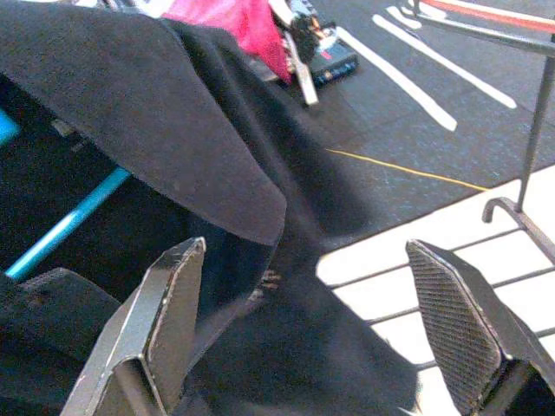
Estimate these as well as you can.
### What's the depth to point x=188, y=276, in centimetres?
9.2cm

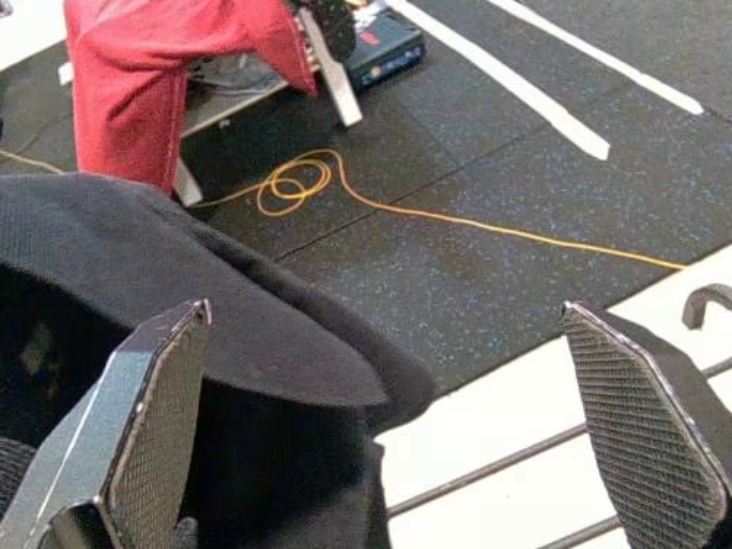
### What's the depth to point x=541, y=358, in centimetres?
90.3cm

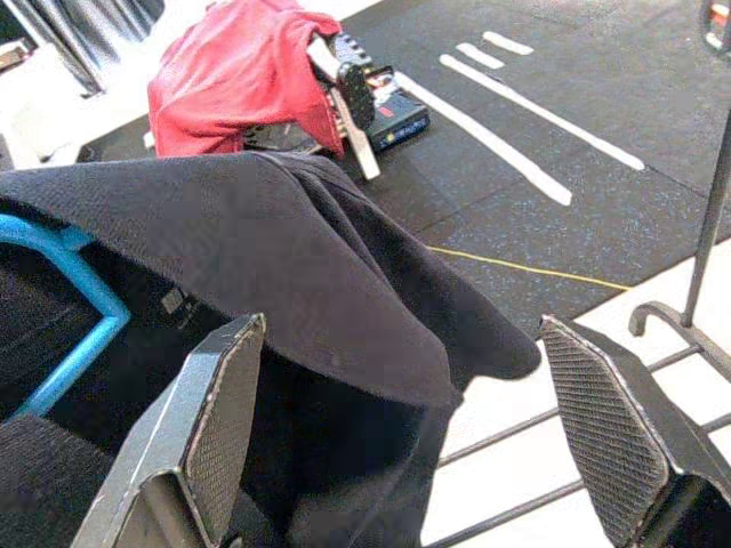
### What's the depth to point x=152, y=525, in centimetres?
6.4cm

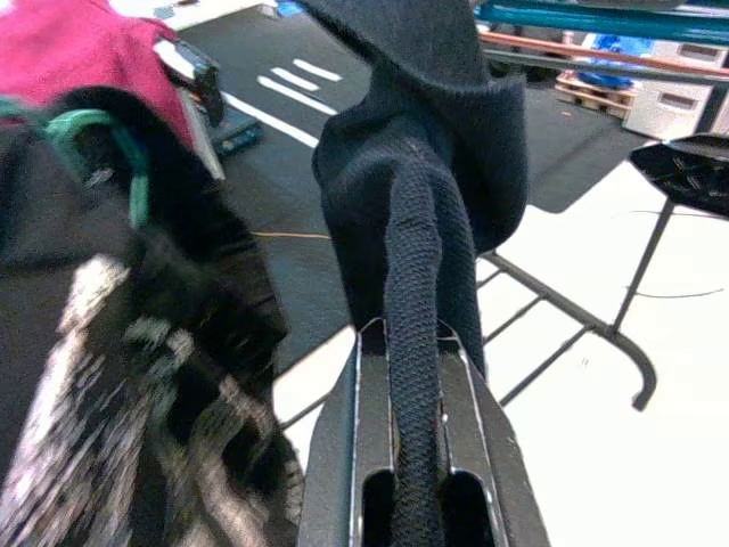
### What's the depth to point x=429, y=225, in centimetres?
8.6cm

